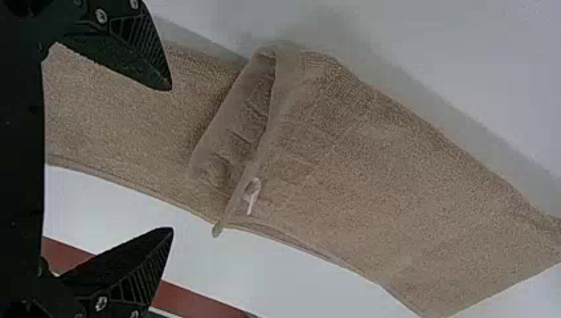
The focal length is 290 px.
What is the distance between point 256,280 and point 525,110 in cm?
34.5

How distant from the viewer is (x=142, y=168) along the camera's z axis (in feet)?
0.894

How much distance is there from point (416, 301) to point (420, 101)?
25.3cm

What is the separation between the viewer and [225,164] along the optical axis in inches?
10.06

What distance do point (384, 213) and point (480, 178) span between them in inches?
3.36

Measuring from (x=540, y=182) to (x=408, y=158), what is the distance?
125 millimetres

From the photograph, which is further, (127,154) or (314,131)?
(127,154)

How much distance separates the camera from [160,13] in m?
0.199

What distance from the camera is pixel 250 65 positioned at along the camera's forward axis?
0.674 feet

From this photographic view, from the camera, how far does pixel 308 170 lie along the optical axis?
0.253m

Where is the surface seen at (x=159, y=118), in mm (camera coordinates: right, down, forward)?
(-104, -32, 237)

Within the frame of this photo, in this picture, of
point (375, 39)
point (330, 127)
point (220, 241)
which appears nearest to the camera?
point (375, 39)

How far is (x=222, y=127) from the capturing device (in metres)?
0.234

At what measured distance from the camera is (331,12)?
0.182 m

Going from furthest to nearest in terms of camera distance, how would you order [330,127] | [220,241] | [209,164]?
[220,241] → [209,164] → [330,127]

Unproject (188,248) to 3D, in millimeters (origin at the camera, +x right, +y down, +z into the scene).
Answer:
(-122, 115, 362)

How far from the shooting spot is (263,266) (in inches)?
14.38

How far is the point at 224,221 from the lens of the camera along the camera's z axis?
29.4 centimetres

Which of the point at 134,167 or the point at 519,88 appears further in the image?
the point at 134,167

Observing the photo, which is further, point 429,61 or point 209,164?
point 209,164

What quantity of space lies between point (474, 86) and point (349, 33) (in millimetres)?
100

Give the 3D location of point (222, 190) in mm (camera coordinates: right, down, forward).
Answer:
(-59, 31, 275)

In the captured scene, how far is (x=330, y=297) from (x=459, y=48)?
13.18 inches
